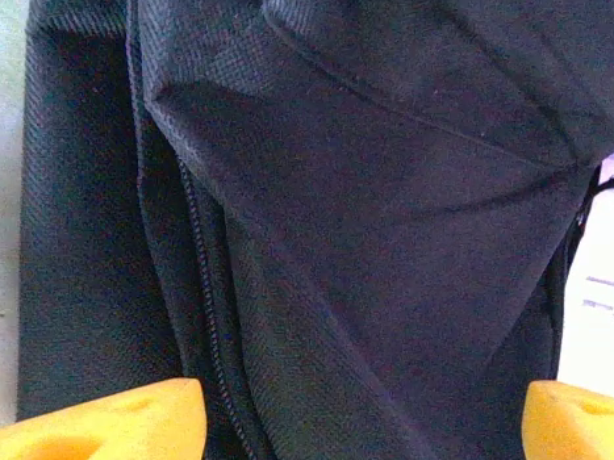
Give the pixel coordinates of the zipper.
x=207, y=284
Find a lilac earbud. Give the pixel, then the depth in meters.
Not visible.
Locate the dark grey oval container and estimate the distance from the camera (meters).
No dark grey oval container visible.
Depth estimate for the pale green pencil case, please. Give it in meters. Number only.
No pale green pencil case in this image.
